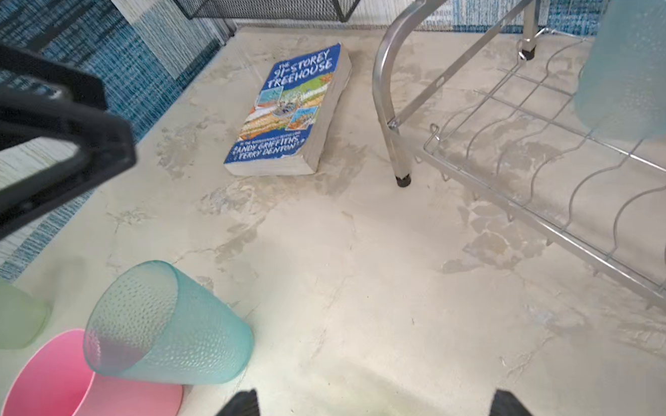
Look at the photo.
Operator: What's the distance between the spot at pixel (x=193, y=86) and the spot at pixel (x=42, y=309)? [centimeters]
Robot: Straight line: 40.1 cm.
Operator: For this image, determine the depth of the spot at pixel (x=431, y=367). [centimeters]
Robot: About 26.9 cm from the camera.
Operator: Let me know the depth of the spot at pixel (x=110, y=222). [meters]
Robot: It's about 0.538 m away.
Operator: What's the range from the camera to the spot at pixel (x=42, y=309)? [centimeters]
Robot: Approximately 47.2 cm.
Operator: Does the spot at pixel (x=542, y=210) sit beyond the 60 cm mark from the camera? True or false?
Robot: false
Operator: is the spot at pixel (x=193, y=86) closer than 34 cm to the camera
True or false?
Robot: false
